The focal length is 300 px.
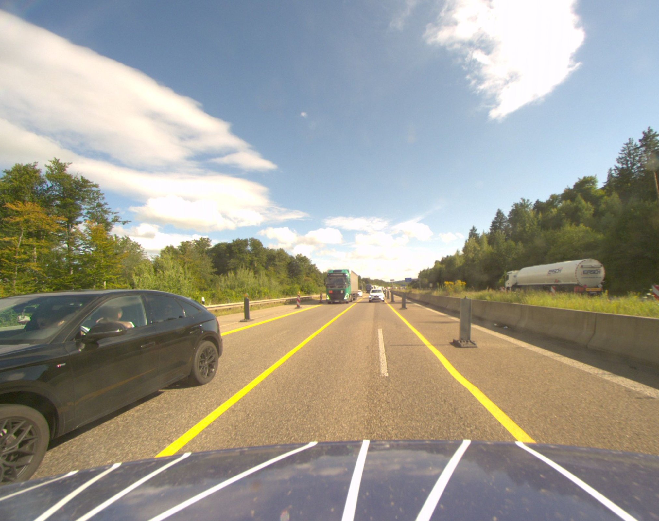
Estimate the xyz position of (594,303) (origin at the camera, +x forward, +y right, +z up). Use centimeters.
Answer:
(771, 779, -124)

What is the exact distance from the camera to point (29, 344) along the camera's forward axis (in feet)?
14.4

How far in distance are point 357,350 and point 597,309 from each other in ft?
20.0

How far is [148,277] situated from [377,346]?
137ft

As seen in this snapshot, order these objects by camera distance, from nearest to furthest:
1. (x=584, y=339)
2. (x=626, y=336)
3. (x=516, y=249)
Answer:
(x=626, y=336) < (x=584, y=339) < (x=516, y=249)

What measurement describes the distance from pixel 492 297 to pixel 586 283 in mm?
13201

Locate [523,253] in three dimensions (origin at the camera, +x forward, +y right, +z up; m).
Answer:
(53.24, 37.47, 1.39)

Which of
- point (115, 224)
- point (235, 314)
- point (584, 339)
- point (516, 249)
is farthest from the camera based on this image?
point (115, 224)

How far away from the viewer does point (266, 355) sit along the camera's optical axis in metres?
7.93

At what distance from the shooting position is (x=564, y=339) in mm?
6848

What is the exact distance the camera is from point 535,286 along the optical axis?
27980mm

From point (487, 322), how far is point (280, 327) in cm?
922

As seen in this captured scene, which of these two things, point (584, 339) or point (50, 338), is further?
point (584, 339)

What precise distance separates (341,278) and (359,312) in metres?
13.6

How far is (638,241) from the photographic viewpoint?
26.3 m

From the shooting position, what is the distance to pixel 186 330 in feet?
16.3

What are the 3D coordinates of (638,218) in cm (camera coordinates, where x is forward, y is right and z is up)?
(2711, 3166, 438)

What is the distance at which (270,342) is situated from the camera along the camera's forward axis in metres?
9.76

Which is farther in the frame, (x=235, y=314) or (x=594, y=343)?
(x=235, y=314)

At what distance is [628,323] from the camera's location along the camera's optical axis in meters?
5.22

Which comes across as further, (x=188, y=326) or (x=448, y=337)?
(x=448, y=337)

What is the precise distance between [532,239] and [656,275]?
97.8ft

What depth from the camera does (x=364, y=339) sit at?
9.51 meters
